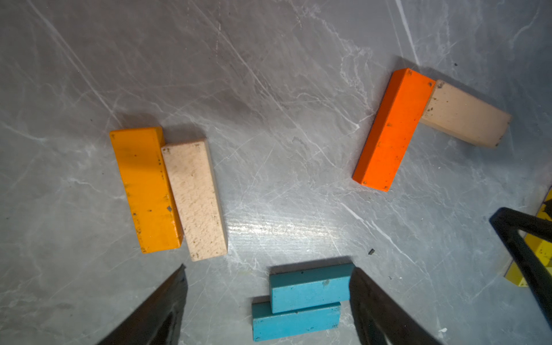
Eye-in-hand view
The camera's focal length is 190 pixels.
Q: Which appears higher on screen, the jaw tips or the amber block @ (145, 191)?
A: The amber block @ (145, 191).
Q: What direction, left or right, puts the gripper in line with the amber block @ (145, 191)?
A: Left.
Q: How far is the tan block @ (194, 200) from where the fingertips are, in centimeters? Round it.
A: ~8 cm.
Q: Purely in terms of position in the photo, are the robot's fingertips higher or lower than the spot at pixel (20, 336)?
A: Higher.
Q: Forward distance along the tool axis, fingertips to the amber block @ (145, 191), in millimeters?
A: ~53 mm.
